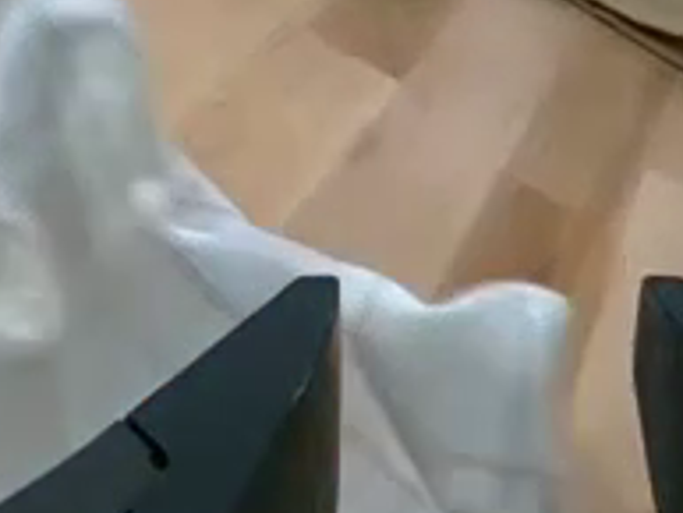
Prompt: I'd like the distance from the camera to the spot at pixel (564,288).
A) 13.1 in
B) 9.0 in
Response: A)

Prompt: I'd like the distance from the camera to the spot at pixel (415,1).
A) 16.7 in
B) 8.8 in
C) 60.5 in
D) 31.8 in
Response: A)

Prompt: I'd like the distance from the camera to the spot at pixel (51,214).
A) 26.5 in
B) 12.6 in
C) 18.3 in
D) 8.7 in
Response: D)

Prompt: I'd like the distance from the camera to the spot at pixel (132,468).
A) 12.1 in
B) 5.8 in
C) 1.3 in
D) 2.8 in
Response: D)

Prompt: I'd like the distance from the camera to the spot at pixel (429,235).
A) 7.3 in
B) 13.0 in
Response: B)

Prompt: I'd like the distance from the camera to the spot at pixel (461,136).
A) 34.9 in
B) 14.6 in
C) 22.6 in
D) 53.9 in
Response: B)

